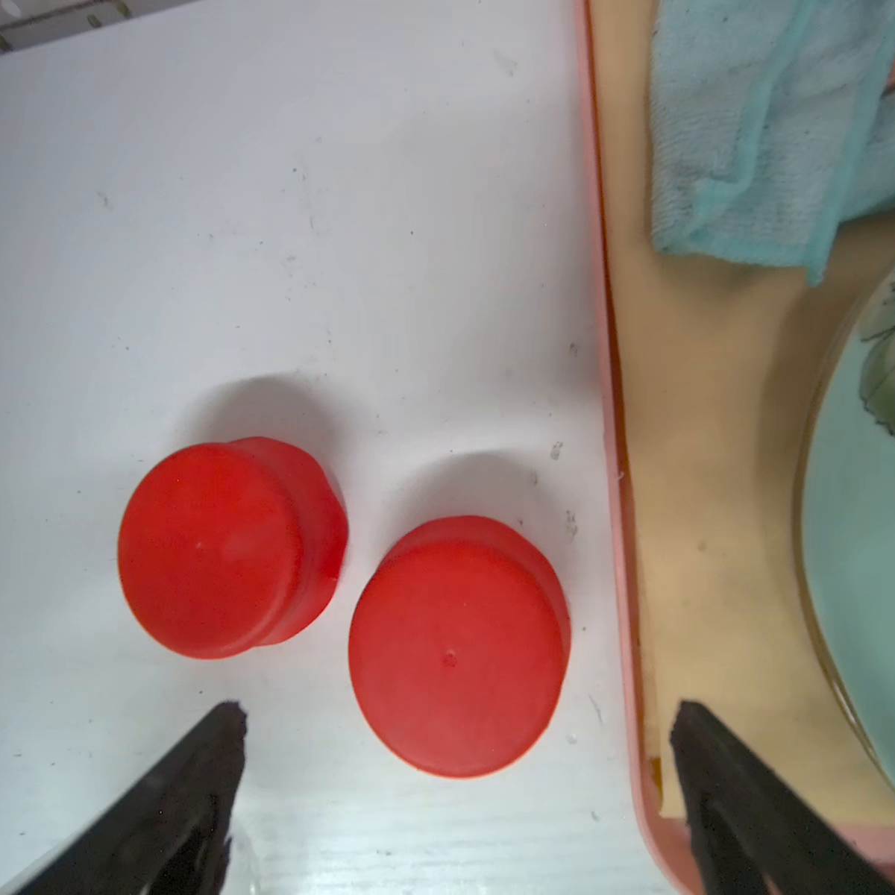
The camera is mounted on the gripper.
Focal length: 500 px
To get the blue cloth at (766,133) out of the picture by the shortest sideways route, do I slide it right or left?
Answer:
right
If someone looks at this photo as it is, which side, left or right, should they search for the blue cloth at (766,133)?
Answer:
right
